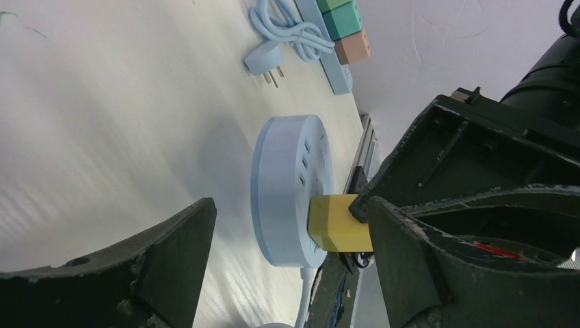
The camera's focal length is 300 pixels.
1. Before I do anything, I need to know how wide the yellow plug seen at [339, 232] is. In centimetres, please.
around 3.1 centimetres
2. What distance separates the yellow plug seen at [339, 232] from the camera, in centimetres?
around 17.3 centimetres
